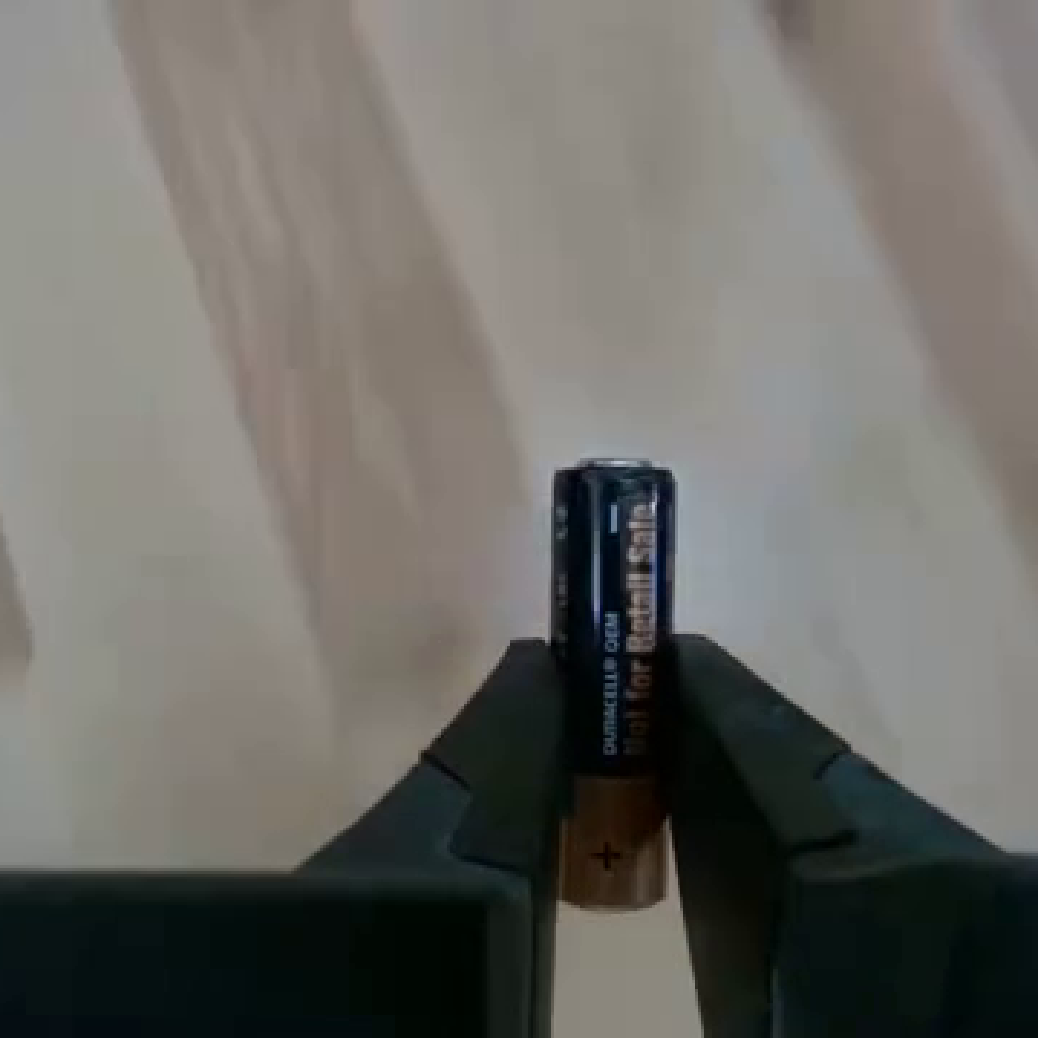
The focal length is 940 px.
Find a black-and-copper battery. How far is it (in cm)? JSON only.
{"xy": [612, 494], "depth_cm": 10.1}
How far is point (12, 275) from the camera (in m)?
0.17
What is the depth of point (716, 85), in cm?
19.7
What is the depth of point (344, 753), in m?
0.16
